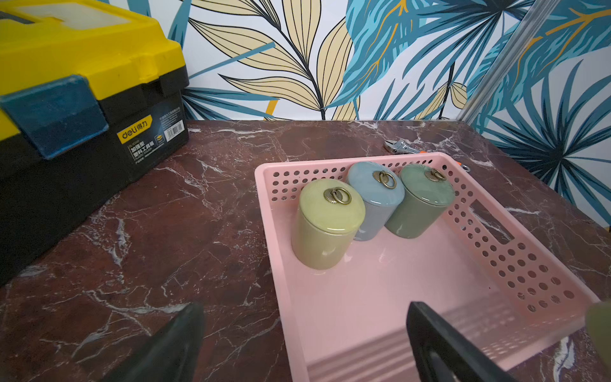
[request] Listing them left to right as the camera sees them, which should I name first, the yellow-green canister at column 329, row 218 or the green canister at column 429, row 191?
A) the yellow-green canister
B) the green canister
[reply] A
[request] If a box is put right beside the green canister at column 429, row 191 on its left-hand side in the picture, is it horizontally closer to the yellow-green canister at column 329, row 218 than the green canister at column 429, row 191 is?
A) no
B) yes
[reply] B
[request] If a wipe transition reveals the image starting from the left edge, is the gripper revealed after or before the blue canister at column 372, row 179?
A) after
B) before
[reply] B
